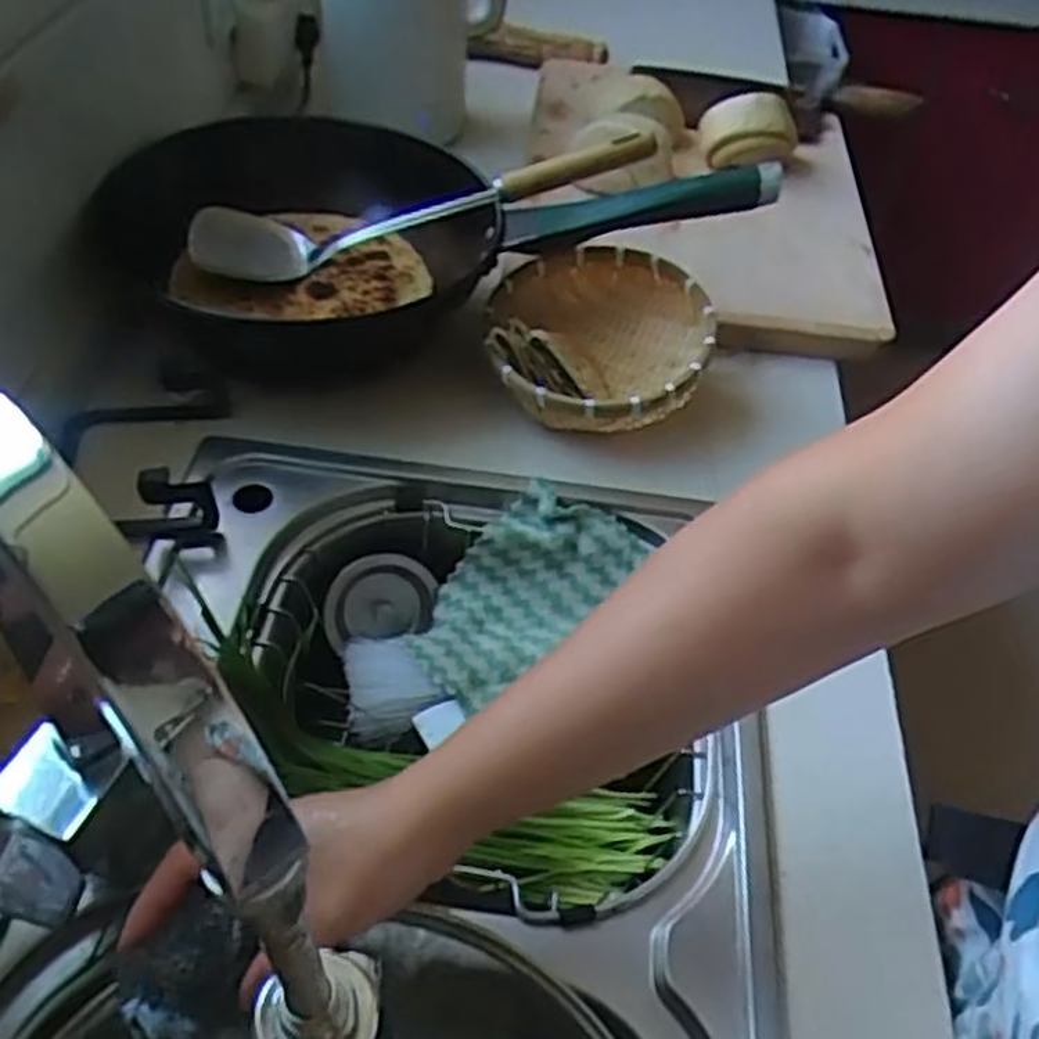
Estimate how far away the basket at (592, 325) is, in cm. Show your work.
Endpoints: (483, 338), (716, 338)
True span ~ 18.2 cm
Span in the image = 716 - 483 = 233 px
Focal length ~ 950 px
Depth = focal length * true span / span in the image = 950 * 18.2 / 233 = 74.2 cm
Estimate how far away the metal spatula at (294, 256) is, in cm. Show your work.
Endpoints: (187, 238), (650, 156)
True span ~ 38.2 cm
Span in the image = sqrt((650 - 187)**2 + (238 - 156)**2) = 470 px
Depth = focal length * true span / span in the image = 950 * 38.2 / 470 = 77.2 cm
